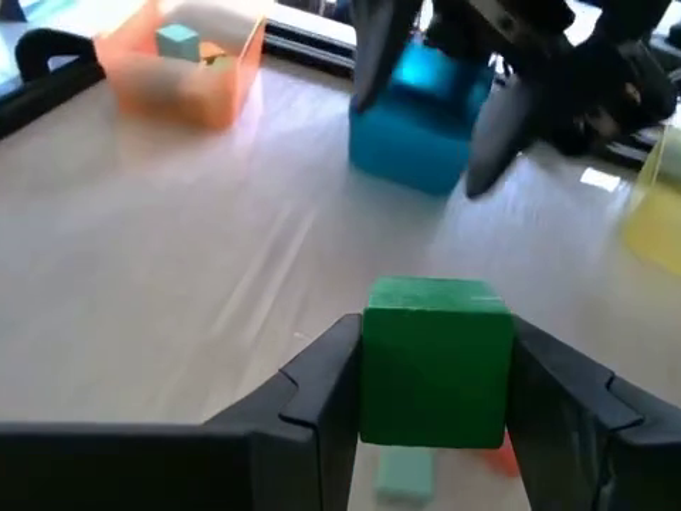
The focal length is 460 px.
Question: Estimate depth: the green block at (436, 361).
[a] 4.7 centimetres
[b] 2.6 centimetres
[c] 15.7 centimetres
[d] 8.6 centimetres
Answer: d

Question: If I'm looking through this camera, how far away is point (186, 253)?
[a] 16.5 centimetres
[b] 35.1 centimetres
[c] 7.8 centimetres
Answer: b

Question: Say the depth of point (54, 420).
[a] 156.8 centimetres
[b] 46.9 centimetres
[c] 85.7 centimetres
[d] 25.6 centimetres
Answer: d

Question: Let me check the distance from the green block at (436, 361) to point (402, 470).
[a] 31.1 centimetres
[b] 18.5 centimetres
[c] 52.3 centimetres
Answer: b

